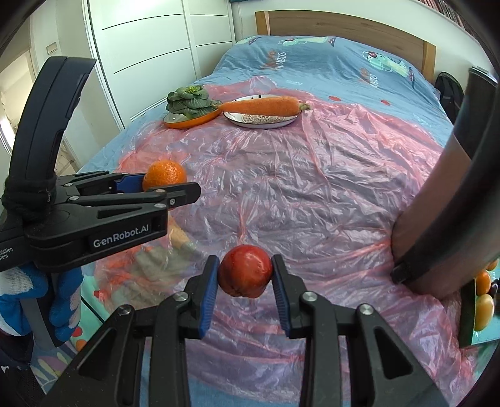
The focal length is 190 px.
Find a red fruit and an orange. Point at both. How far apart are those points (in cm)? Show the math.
Red fruit: at (245, 269), depth ≈ 9.8 cm
Orange: at (164, 172), depth ≈ 14.7 cm
Difference in the image plane ≈ 9.1 cm
Depth difference = 14.7 - 9.8 = 4.9 cm
Total distance = √(difference in the image plane² + depth difference²) = √(9.1² + 4.9²) = 10.3 cm
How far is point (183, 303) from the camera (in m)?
0.074
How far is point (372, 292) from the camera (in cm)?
15.0
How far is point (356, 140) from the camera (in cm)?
30.6
